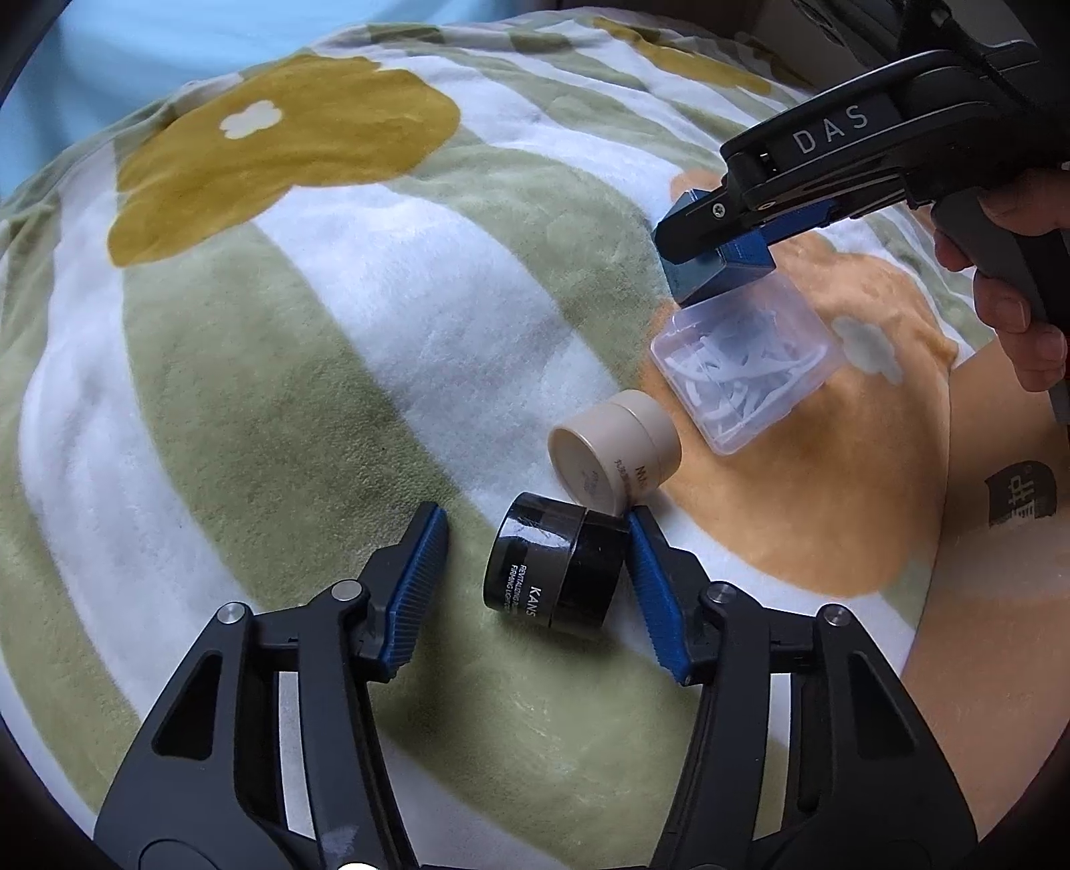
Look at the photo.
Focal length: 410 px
Q1. Would you need to subtract from the carton seen at (725, 268)'s x-coordinate to reach the centre's x?
A1. Yes

Q2. Suppose a robot drags the carton seen at (725, 268) a little to the right. Relative to the image, is that away from the centre or toward the centre?
A2. Away from the centre

